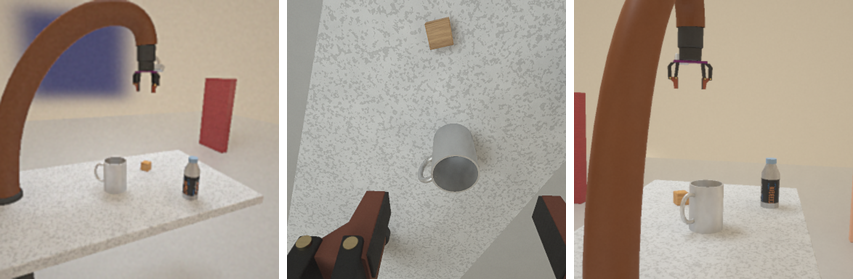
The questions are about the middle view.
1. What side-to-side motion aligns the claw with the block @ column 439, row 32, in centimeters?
Looks like 1.6 cm left.
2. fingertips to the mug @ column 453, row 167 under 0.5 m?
yes
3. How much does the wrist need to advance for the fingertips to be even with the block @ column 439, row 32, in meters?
Around 0.285 m to go.
